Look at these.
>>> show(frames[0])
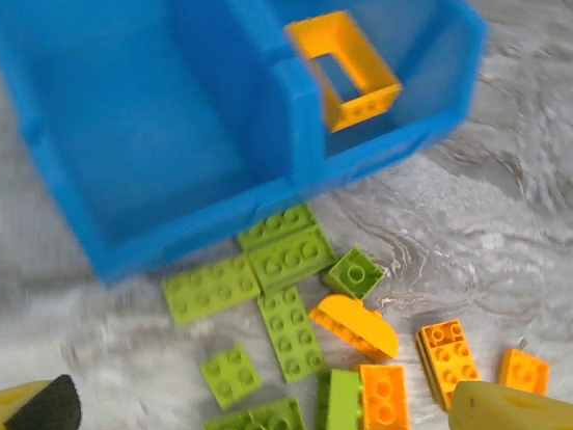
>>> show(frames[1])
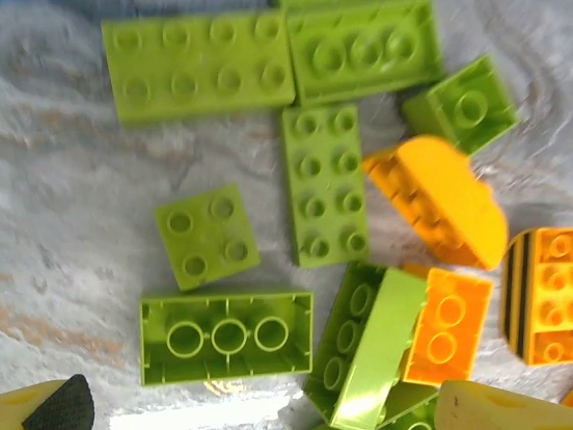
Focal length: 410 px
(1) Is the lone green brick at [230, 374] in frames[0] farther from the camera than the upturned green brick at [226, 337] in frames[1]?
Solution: Yes.
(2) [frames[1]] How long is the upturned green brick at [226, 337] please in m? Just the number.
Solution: 0.065
